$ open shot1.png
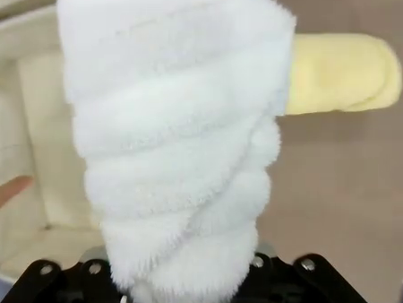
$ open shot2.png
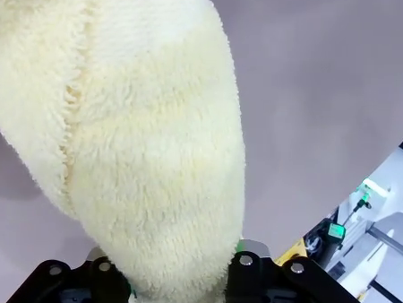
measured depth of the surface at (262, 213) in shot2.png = 26.0 cm
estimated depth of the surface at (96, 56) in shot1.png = 8.2 cm
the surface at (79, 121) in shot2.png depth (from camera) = 9.1 cm
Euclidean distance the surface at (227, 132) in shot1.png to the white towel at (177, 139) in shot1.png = 1.4 cm
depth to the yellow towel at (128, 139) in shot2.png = 9.6 cm
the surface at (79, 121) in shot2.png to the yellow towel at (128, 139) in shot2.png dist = 1.6 cm
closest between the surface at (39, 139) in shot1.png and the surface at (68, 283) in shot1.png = the surface at (68, 283) in shot1.png
